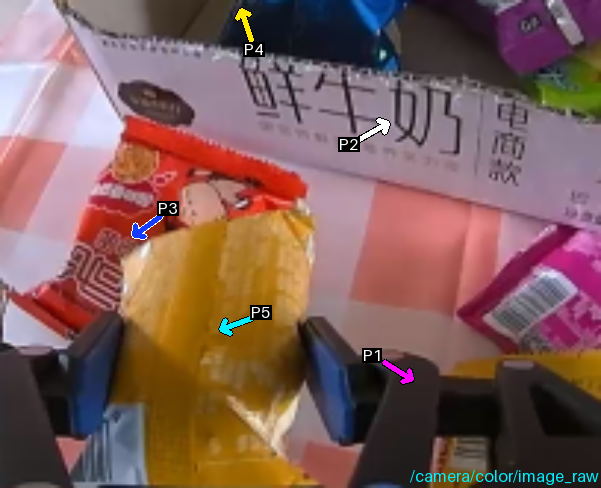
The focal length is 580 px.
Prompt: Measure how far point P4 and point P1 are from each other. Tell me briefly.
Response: Looks like 7.5 inches.

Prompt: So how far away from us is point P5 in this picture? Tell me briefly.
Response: Maybe 5.1 inches.

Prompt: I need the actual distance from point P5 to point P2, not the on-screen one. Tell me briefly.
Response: I get 4.4 inches.

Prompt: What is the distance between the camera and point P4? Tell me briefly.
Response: Roughly 9.2 inches from the viewpoint.

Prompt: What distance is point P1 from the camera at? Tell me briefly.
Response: Roughly 3.6 inches from the viewpoint.

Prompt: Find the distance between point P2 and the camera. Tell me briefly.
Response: The camera is 8.2 inches from point P2.

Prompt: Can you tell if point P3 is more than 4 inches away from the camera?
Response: yes

